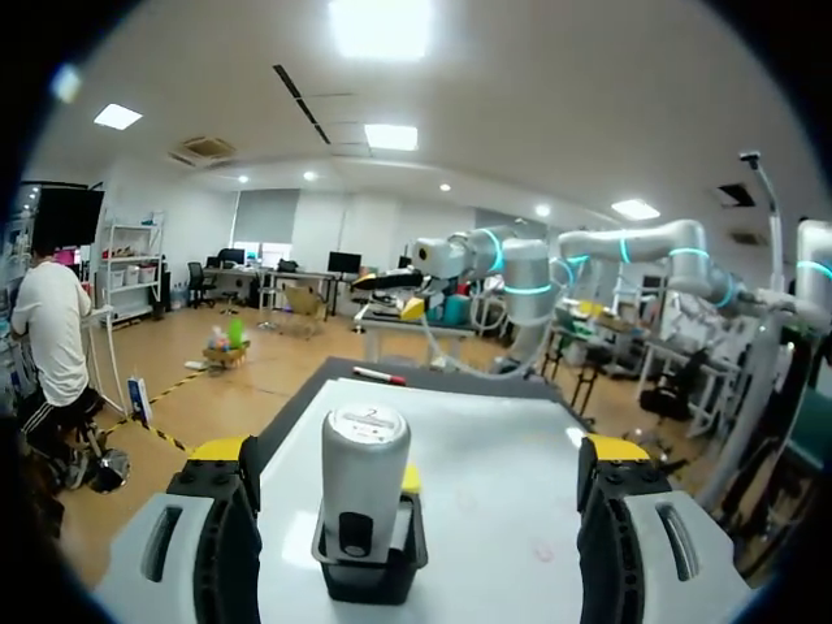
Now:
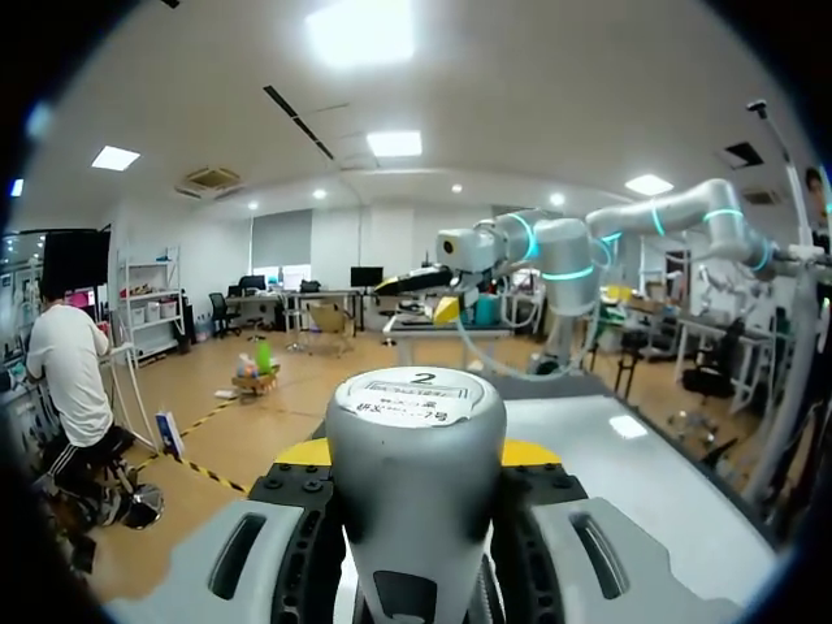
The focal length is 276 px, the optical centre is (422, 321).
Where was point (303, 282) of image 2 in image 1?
[281, 261]
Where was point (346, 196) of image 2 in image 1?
[335, 181]
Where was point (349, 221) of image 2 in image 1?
[334, 206]
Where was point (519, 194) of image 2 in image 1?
[505, 201]
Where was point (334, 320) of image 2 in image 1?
[308, 303]
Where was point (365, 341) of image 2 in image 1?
[335, 326]
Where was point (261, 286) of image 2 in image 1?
[240, 260]
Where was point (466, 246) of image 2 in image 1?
[438, 255]
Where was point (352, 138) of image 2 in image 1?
[350, 126]
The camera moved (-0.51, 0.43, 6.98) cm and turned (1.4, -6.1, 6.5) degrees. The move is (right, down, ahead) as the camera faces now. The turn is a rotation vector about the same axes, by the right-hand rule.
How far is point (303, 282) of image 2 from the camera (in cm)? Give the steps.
Match in image 1: (281, 261)
Lens distortion: too large to triangulate
Depth ≈ 469.7 cm
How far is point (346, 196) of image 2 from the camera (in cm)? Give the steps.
Match in image 1: (335, 181)
Lens distortion: too large to triangulate
Depth ≈ 446.1 cm
